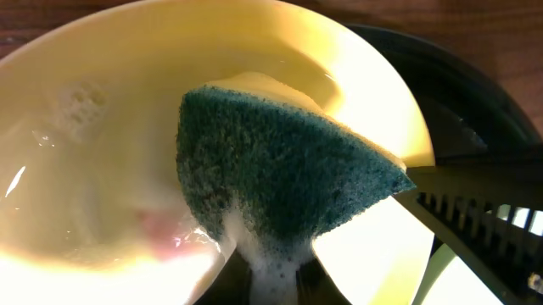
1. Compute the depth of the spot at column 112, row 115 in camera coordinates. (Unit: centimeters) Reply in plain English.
The distance from the camera to the spot at column 112, row 115 is 10.3 centimeters.
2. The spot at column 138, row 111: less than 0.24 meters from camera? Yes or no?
Yes.
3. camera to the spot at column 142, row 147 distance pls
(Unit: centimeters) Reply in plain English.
Relative to the camera, the spot at column 142, row 147 sits at a depth of 10.7 centimeters.
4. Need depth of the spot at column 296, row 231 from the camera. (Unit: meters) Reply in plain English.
The distance from the camera to the spot at column 296, row 231 is 0.077 meters.
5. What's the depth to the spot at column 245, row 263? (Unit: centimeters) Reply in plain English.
Looking through the camera, the spot at column 245, row 263 is about 7.3 centimeters away.
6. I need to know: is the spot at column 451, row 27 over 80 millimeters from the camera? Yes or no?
Yes.
